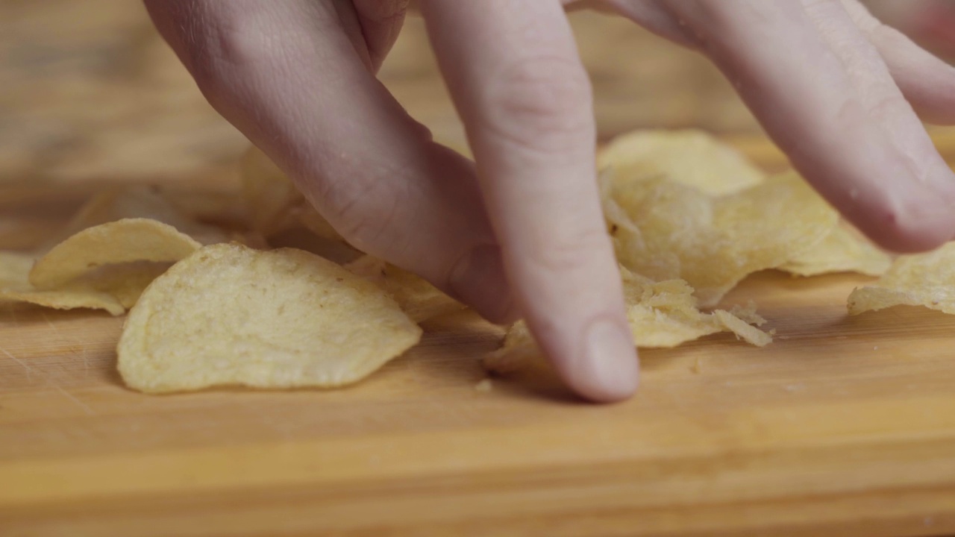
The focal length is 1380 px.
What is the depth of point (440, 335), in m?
0.26
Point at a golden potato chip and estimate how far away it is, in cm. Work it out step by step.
Pixel: (258, 325)
Edges: (123, 328), (409, 319)
Span in the image = √((409 - 123)² + (328 - 319)²) = 286 px
Real span ≈ 5.1 cm
Depth = focal length × real span / span in the image = 1380 × 5.1 / 286 = 24.6 cm
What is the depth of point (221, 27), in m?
0.25
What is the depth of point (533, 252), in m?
0.22
